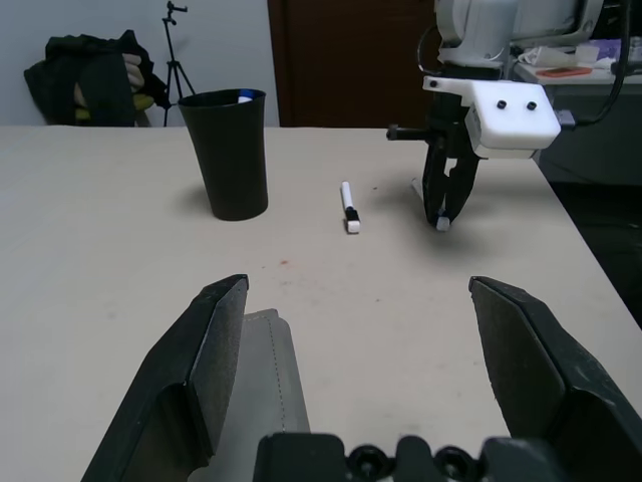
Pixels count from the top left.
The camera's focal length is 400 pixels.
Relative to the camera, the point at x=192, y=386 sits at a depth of 7.7 centimetres.
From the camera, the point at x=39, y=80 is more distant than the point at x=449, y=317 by 110.7 centimetres.
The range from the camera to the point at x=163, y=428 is 7.2 centimetres.
